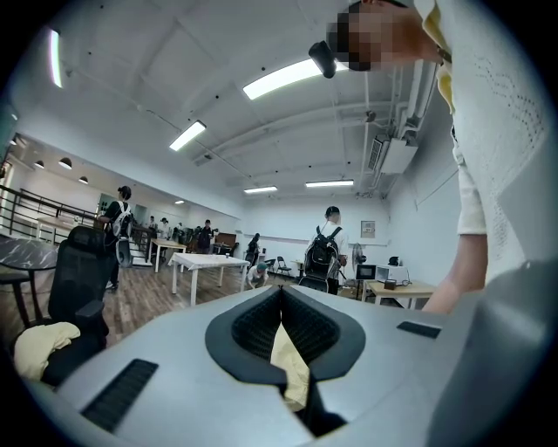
**The point at (x=316, y=132) is how far from the camera?**
2.82 m

**Less than 7 m from the camera: is that where the point at (x=358, y=227) is?**
Yes

**Give the depth of the point at (x=215, y=145) relative to the camera.**
3.68 m

**quick q: the point at (x=274, y=104) under 4 m from the cam?**
Yes

